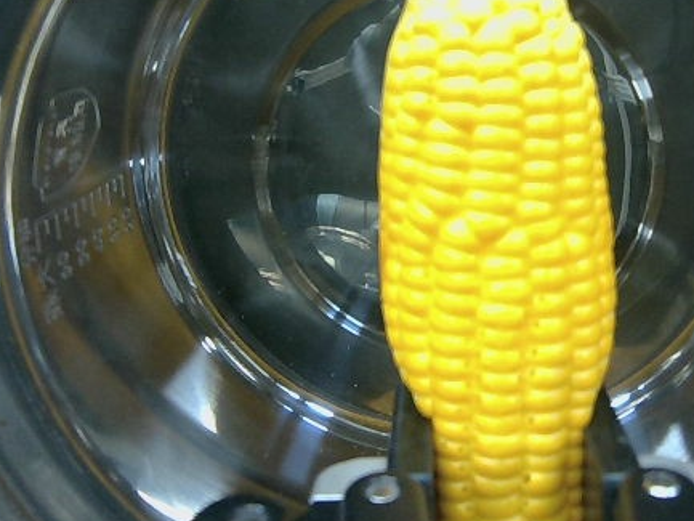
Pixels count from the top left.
Input: how about the corn, up or down from the tool axis in the gripper cam?
Output: up
Input: How far is the corn laterally from where the fingertips are? Use centimeters.
Output: 0.3 left
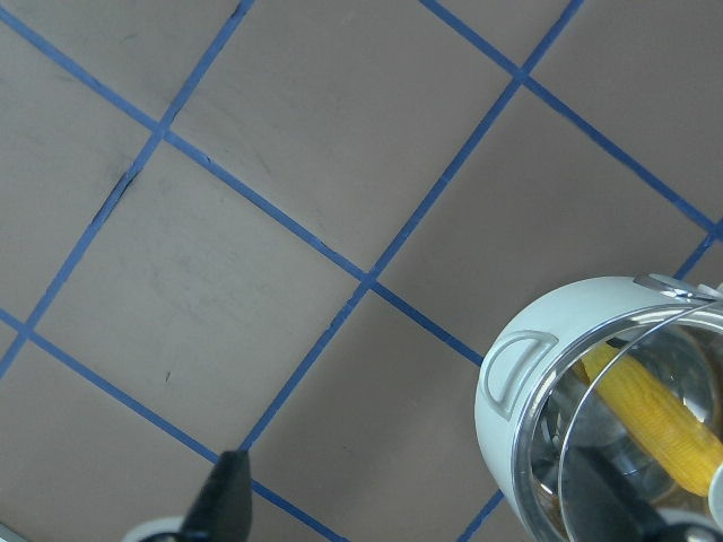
Input: How far is the lid laterally from where the fingertips are? Use centimeters.
Output: 23.9 right
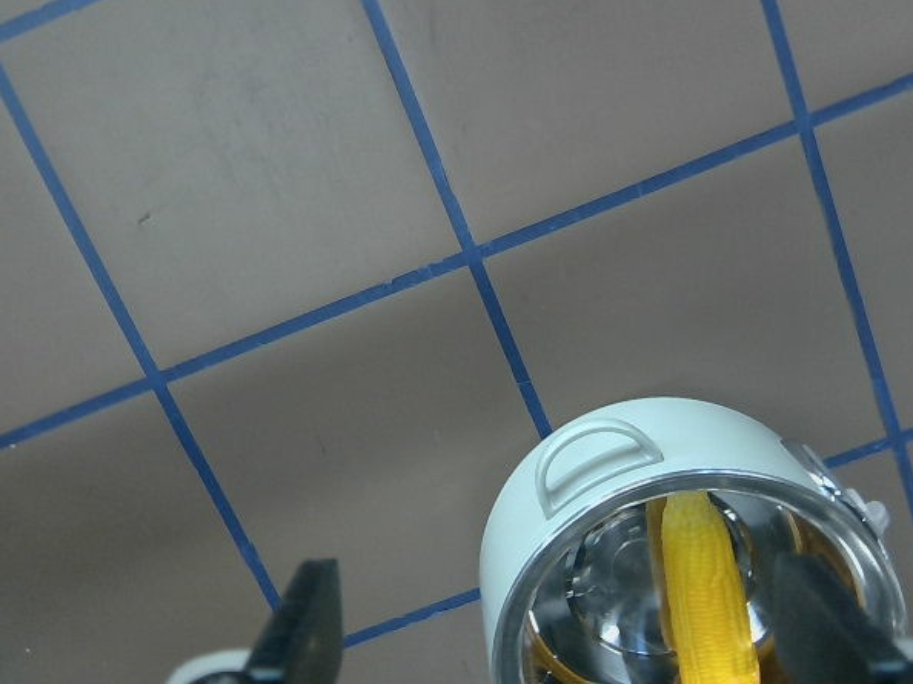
Input: How far is the corn laterally from where the fingertips are? Use centimeters.
Output: 11.9 right
